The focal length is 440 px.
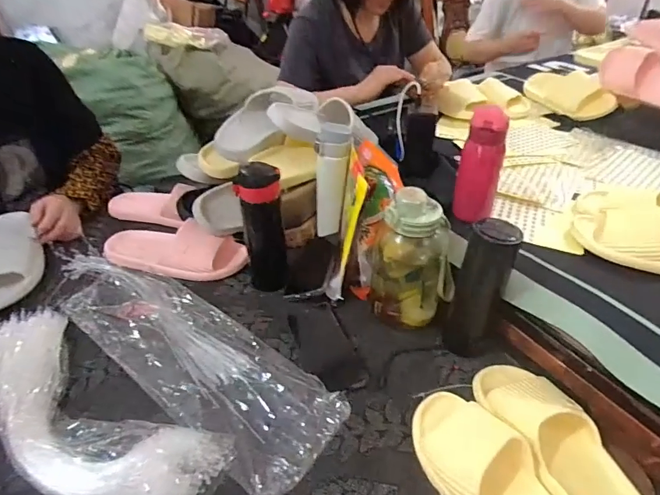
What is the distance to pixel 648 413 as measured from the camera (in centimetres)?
47.7

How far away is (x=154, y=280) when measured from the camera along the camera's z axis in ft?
2.44

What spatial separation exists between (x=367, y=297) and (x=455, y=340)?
0.532 ft

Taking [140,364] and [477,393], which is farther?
[140,364]

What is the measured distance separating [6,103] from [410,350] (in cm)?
94.0

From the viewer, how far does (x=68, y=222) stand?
855mm

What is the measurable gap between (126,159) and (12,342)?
135.3 cm

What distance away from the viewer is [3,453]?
526 millimetres

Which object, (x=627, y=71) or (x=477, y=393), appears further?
(x=627, y=71)

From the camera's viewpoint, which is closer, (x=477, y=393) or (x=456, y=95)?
(x=477, y=393)

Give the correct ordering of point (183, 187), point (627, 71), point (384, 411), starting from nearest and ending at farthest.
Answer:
1. point (384, 411)
2. point (183, 187)
3. point (627, 71)

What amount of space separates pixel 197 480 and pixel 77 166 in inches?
29.46

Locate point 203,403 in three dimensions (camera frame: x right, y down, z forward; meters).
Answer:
(-0.163, 0.202, 0.583)

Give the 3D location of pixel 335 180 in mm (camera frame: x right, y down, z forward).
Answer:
(12, -118, 783)

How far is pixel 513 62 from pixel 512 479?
1.58 metres

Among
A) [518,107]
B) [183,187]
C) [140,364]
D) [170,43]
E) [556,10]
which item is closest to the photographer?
[140,364]

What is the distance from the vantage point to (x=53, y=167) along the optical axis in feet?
3.32

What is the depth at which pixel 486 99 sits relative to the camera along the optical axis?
3.509 ft

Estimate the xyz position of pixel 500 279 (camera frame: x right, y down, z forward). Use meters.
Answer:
(0.225, 0.043, 0.569)

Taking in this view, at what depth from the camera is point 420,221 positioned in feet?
1.97

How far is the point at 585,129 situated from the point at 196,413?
1009 millimetres

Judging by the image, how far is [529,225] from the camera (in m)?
0.72

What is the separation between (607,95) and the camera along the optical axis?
1.00 m
